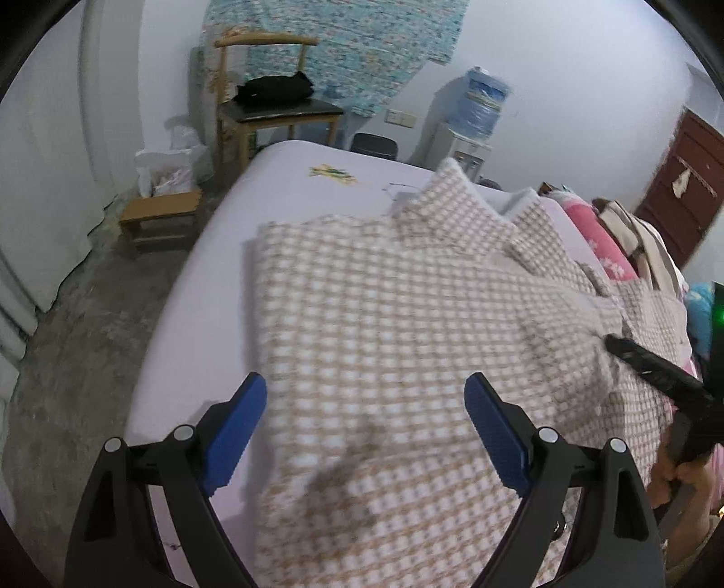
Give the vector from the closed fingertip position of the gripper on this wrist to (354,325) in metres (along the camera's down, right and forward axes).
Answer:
(-0.021, -0.004, 0.049)

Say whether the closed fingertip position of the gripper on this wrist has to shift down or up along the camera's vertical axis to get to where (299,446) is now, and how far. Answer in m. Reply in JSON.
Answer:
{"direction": "down", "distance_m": 0.036}

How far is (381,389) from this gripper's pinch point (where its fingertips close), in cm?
3.2

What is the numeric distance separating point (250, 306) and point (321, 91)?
4.800 feet

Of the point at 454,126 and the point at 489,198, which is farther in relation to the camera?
the point at 454,126

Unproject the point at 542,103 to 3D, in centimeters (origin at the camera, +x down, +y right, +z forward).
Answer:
(-120.2, 108.2, 106.7)

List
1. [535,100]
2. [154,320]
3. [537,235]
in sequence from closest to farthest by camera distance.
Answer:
1. [537,235]
2. [154,320]
3. [535,100]

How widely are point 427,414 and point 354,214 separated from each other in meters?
0.221

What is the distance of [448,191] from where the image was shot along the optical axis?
265 mm

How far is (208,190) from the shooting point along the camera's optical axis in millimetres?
1042

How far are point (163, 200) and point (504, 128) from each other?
171.8 centimetres

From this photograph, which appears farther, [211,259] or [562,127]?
[562,127]

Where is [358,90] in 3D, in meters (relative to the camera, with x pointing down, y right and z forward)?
(-1.143, -0.019, 1.167)

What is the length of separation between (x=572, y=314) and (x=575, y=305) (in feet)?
0.075

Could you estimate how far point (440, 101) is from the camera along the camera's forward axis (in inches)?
49.00

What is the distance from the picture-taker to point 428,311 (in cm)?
20.0

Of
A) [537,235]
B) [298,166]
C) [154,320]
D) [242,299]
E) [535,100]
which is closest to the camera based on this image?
[242,299]

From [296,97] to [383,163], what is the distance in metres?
0.714

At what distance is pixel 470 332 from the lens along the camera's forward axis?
0.651 ft

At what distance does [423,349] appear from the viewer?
0.595 ft

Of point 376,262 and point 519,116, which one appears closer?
point 376,262

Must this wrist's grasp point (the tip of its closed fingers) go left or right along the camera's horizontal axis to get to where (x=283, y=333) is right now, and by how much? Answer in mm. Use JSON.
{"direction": "left", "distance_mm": 47}

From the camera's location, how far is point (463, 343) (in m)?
0.191

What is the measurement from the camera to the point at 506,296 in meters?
0.225

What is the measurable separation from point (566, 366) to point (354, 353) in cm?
17.2

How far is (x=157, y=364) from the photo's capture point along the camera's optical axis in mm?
150

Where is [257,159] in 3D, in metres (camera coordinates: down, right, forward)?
(-0.214, -0.154, 0.351)
